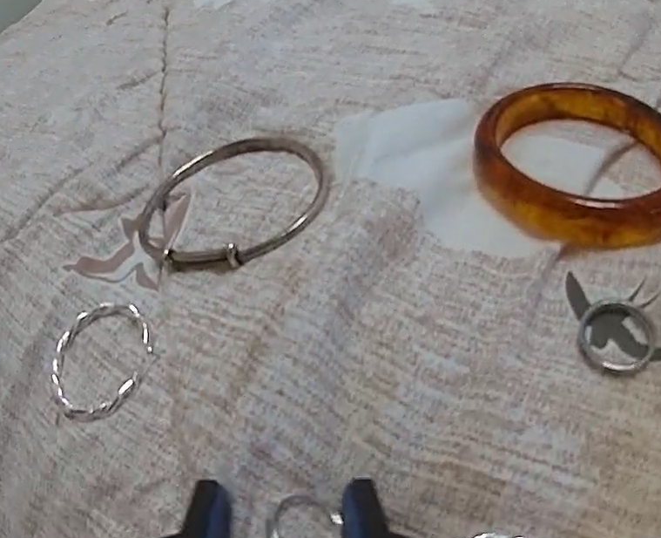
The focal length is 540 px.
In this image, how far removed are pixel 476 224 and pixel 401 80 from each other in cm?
8.7

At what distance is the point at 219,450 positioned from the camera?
0.12 metres

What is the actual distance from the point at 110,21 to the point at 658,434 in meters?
0.45

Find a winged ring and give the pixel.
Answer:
[615,336]

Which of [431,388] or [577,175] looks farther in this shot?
[577,175]

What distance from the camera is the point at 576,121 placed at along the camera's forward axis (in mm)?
173

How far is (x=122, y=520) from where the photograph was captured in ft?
0.39

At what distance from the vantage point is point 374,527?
3.63 inches

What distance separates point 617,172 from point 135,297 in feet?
0.52

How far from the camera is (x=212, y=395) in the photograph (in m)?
0.13

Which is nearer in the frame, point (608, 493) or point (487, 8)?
point (608, 493)

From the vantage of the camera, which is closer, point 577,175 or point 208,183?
point 577,175

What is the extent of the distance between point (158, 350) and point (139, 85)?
0.18 metres

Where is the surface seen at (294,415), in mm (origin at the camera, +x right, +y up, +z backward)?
(-8, -35, -124)

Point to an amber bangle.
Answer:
(584,173)

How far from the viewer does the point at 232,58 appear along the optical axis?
0.26m

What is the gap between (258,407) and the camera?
0.418 ft

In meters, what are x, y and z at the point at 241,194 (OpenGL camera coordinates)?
(-0.030, 0.026, -0.183)

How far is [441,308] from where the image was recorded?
0.439 feet
